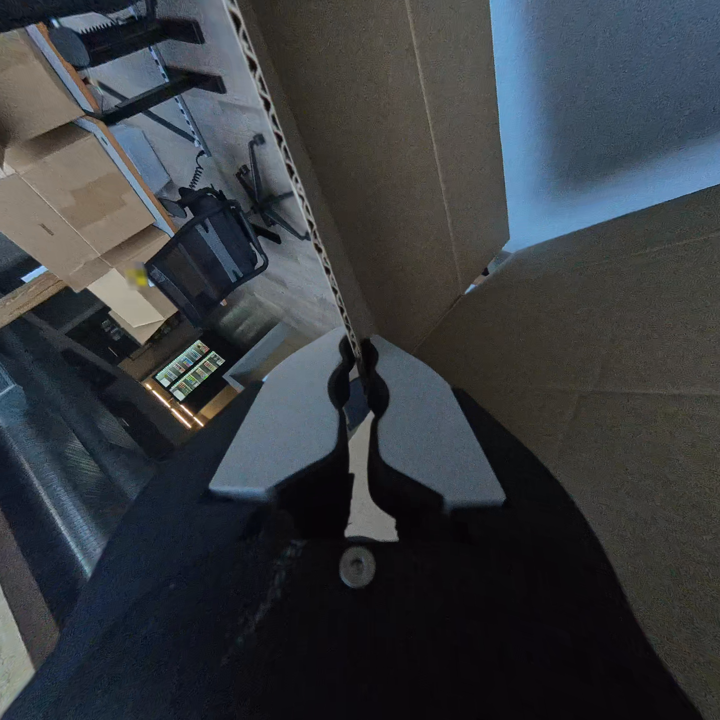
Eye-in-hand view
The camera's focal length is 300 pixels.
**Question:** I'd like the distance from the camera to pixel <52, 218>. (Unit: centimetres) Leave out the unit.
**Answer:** 147.7

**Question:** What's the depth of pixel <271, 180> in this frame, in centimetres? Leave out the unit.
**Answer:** 211.2

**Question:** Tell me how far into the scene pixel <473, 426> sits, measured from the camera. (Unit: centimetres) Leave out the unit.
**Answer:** 8.0

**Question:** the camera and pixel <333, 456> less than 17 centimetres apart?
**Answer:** yep

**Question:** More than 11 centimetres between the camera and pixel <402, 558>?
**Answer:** nope

